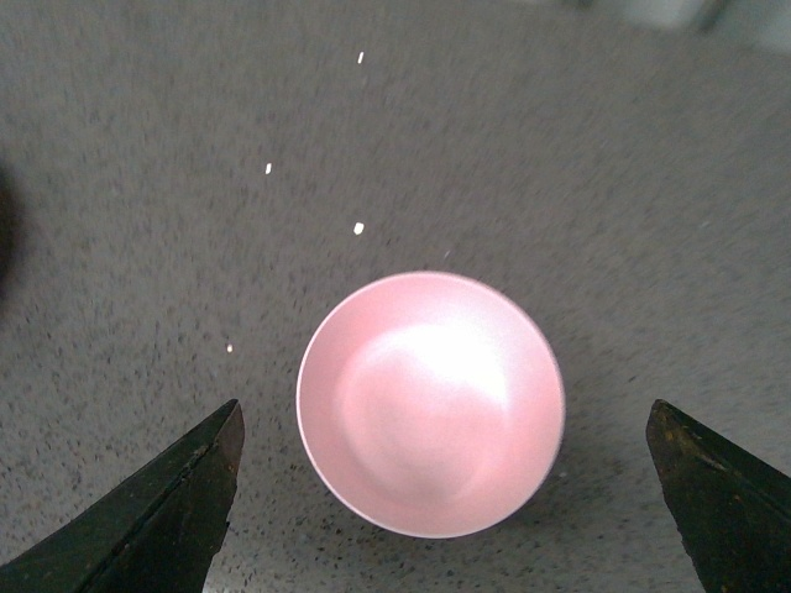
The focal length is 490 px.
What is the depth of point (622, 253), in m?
0.309
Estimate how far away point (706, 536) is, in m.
0.083
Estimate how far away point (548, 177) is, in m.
0.333
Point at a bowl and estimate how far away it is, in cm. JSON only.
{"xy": [433, 404], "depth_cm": 26.2}
